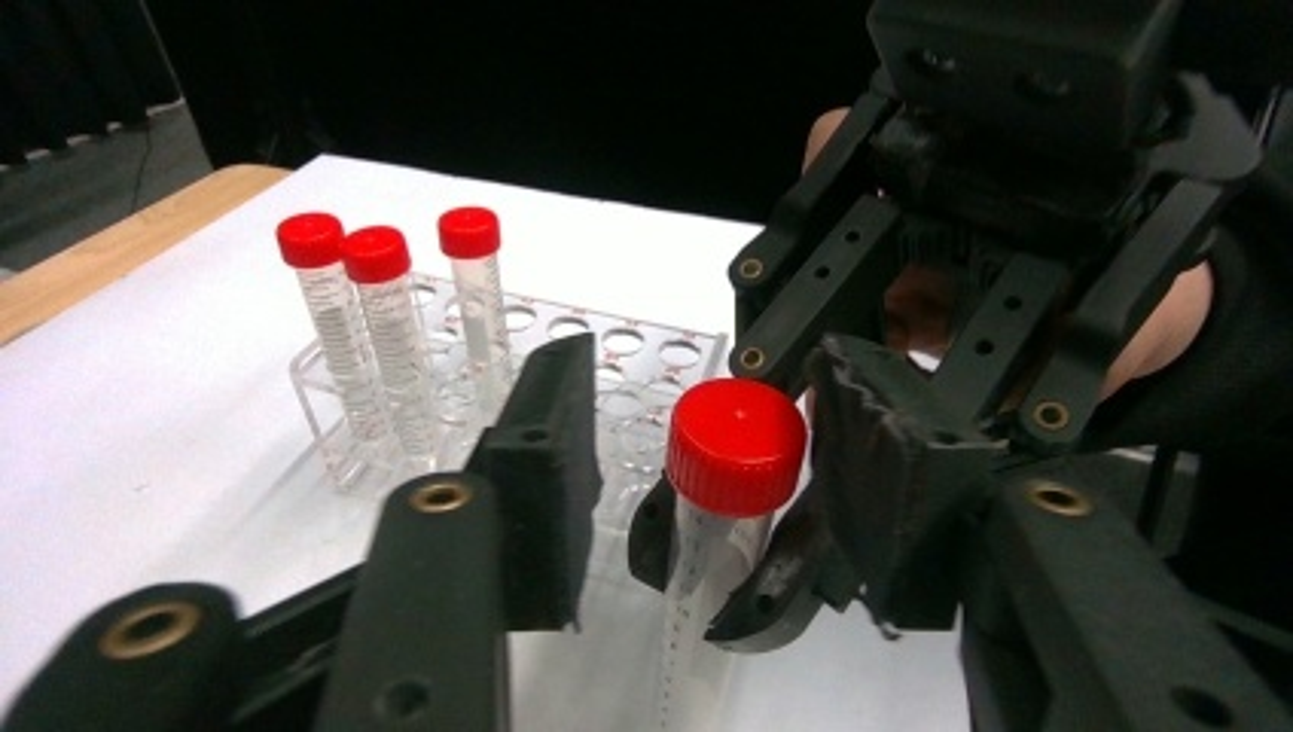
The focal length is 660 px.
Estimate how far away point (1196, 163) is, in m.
0.120
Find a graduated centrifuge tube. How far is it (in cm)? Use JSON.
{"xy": [373, 251], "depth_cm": 21.2}
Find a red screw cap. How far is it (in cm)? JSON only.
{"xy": [306, 233], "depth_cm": 21.8}
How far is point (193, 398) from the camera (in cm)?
33.6
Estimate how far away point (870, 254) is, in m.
0.142
